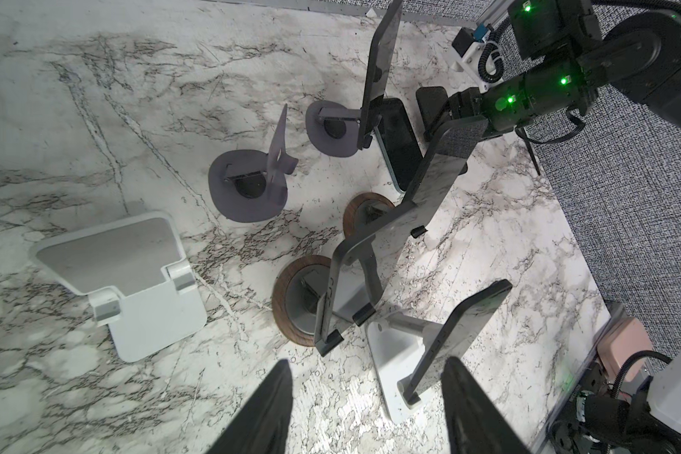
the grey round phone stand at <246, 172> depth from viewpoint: 11.4 inches.
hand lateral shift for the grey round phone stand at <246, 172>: 4.7 inches to the left.
